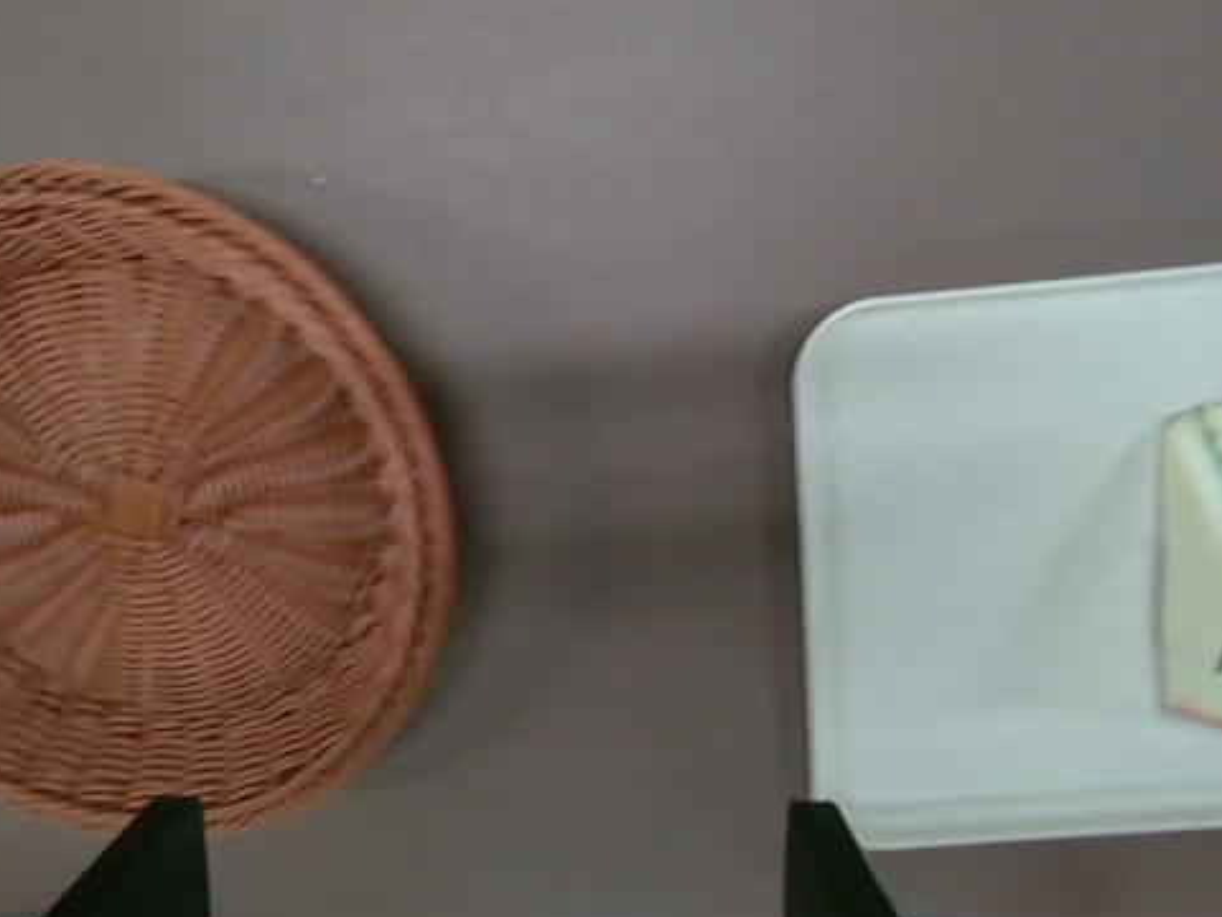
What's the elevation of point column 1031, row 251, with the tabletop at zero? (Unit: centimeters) ~0.0 centimeters
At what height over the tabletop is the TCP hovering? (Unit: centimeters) ~28.7 centimeters
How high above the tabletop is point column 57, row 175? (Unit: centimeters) ~5.8 centimeters
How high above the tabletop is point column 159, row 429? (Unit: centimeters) ~1.5 centimeters
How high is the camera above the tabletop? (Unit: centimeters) ~42.7 centimeters
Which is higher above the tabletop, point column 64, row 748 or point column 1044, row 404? point column 64, row 748
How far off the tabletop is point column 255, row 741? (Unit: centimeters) ~2.8 centimeters
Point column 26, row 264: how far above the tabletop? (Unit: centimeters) ~2.2 centimeters
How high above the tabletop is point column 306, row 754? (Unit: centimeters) ~4.5 centimeters
